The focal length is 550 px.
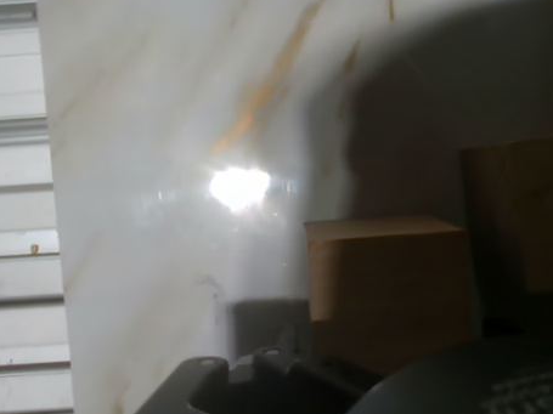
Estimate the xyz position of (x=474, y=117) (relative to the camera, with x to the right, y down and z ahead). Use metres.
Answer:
(0.079, -0.036, 0.216)

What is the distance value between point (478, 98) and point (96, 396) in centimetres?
19.4

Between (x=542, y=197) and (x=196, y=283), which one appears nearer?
(x=542, y=197)

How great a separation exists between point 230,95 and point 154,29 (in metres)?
0.039

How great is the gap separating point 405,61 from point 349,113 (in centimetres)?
3.0

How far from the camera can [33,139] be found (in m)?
0.223

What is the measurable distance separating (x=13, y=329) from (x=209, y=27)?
0.145m

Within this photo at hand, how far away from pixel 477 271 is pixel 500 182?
55 mm

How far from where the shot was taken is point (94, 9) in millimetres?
218

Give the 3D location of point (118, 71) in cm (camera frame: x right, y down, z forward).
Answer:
(-6.2, -5.4, 21.9)

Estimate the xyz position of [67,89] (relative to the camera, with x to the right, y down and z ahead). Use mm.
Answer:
(-82, -46, 220)

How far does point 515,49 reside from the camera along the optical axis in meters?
0.214

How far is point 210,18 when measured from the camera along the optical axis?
0.217 m

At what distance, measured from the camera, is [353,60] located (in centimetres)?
21.6

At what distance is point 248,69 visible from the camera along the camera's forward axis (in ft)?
0.713

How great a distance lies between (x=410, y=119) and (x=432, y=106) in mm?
10

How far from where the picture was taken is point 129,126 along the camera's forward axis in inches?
8.66

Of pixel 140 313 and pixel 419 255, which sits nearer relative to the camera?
pixel 419 255

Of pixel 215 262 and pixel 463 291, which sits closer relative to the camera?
pixel 463 291

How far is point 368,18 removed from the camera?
8.47 inches

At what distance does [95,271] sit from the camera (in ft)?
0.733
